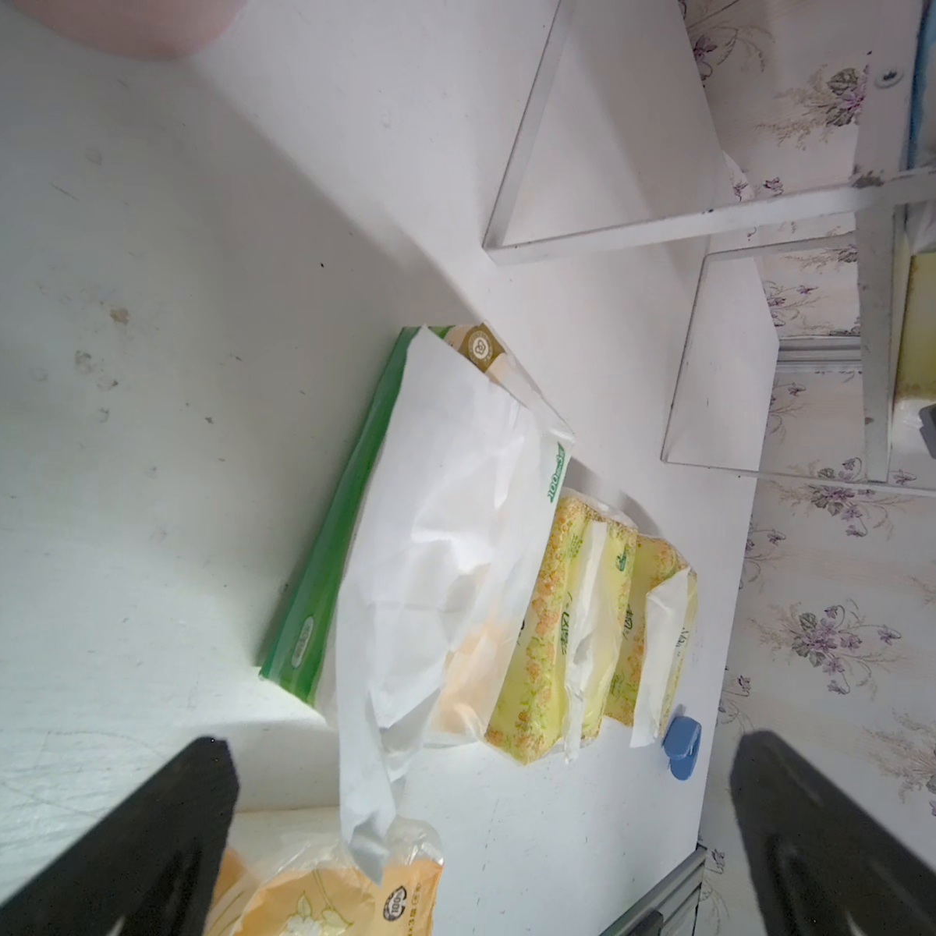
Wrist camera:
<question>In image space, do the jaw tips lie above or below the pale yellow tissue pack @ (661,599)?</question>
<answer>below</answer>
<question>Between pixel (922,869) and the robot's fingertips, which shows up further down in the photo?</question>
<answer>pixel (922,869)</answer>
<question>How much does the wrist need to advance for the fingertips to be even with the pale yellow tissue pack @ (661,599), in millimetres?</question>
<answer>approximately 223 mm</answer>
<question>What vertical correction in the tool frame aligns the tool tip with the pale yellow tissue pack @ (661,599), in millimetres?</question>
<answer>down 157 mm</answer>
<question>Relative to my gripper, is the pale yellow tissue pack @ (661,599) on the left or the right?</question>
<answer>right</answer>
